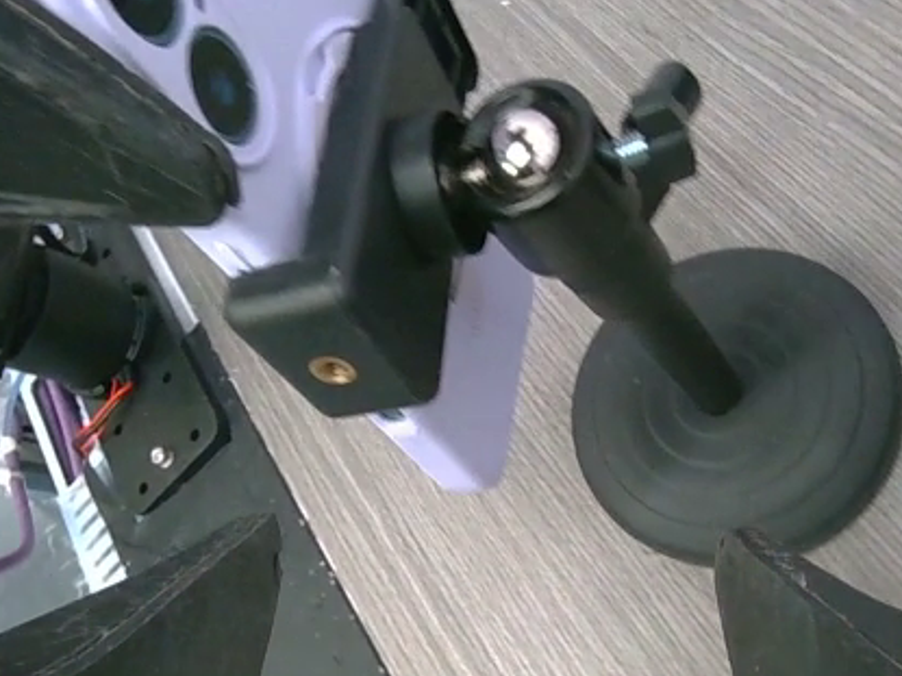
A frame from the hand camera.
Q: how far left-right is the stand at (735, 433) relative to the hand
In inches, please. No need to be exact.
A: 3 inches to the right
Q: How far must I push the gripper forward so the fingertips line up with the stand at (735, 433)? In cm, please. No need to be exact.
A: 10 centimeters
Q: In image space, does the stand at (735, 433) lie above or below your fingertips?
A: above
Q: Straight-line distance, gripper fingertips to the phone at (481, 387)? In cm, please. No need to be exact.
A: 5 centimeters
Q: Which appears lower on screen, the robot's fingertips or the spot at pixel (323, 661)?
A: the spot at pixel (323, 661)
